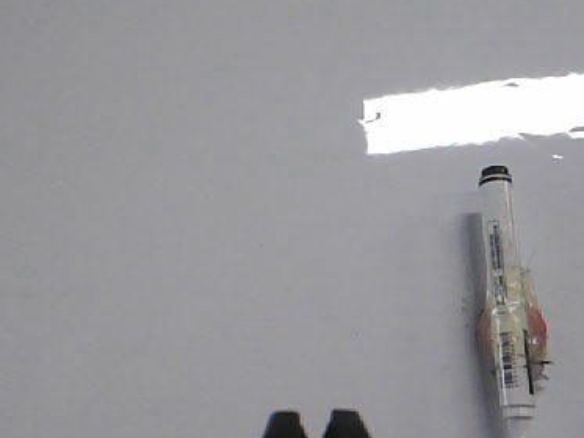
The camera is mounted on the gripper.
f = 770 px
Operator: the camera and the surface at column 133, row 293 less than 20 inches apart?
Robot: yep
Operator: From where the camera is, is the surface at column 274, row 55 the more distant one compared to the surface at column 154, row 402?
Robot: yep
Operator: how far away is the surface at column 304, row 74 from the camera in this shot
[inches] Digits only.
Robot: 16.4
